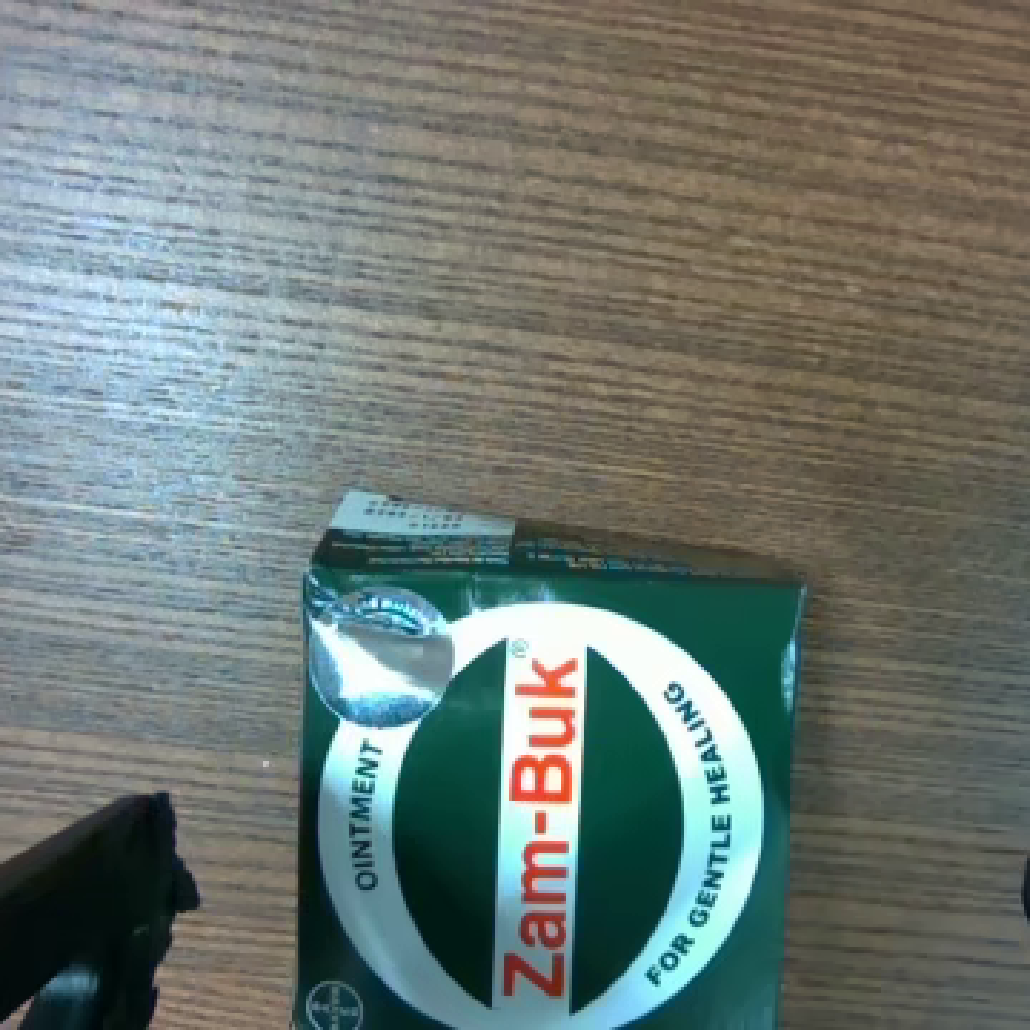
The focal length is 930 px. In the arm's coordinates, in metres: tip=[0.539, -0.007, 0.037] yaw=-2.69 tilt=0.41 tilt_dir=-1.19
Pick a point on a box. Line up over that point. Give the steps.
Box: at (553, 702)
Where the gripper would land: (595, 781)
Offset right in the image ≈ -0.005 m
Offset up in the image ≈ 0.010 m
Image right, in the arm's axes = (cos(yaw), sin(yaw)) = (cos(-2.69), sin(-2.69)) = (-0.900, -0.436)
Image up, in the arm's axes = (-sin(yaw), cos(yaw)) = (0.436, -0.900)
Move = offset right * image right + offset up * image up = -0.005 * (-0.900, -0.436) + 0.010 * (0.436, -0.900) = (0.009, -0.007) m
New position = tip + move = (0.539, -0.007) + (0.009, -0.007) = (0.548, -0.014) m
Distance to move = sqrt(0.009^2 + (-0.007)^2) = 0.011 m
Lined up to begin with (within 0.02 m)? 0.011 < 0.02, so yes
